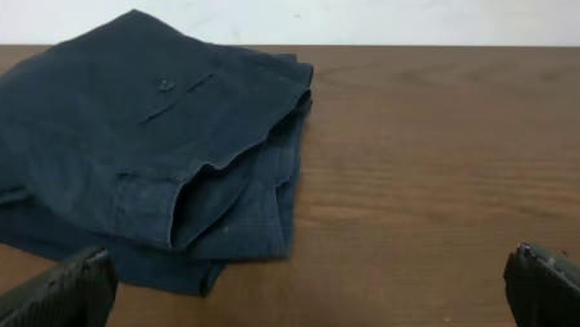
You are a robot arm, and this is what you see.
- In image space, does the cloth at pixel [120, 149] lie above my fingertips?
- yes
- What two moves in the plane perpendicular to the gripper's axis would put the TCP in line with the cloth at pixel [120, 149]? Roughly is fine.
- left 0.13 m, then down 0.07 m
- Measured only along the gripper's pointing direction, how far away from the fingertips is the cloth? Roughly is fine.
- 0.17 m
